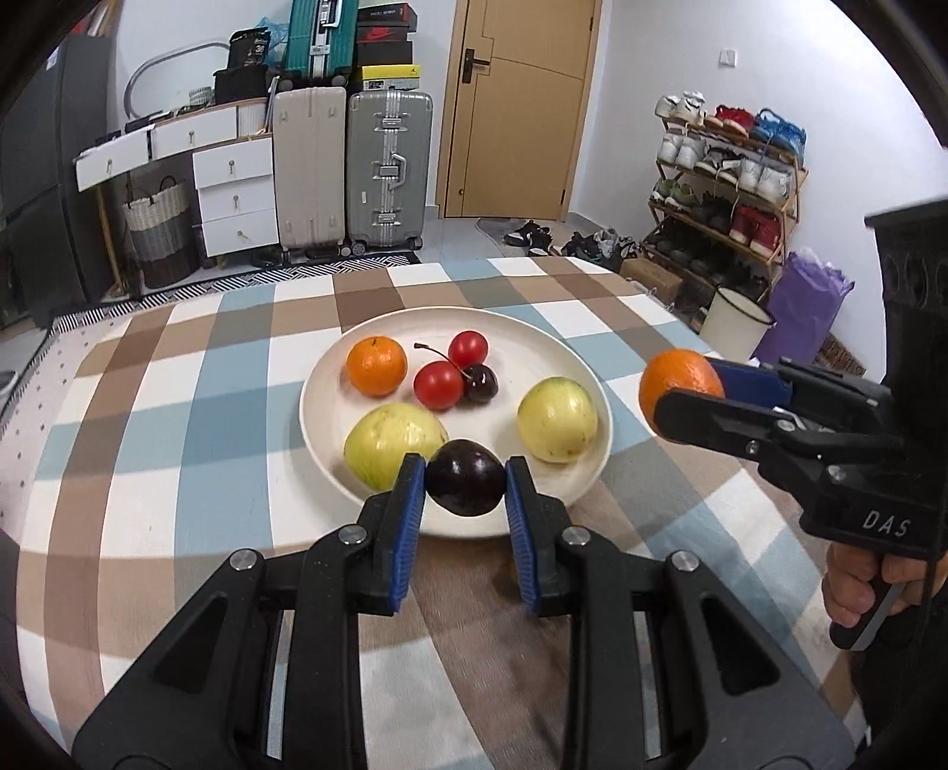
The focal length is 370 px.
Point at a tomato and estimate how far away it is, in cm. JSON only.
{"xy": [439, 383], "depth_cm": 29.0}
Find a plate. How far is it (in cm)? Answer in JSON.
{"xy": [525, 354], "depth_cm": 36.9}
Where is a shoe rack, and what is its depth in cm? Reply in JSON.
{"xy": [739, 146], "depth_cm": 120.2}
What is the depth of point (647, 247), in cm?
196.8
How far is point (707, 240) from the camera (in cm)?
166.9
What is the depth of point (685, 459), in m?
0.296
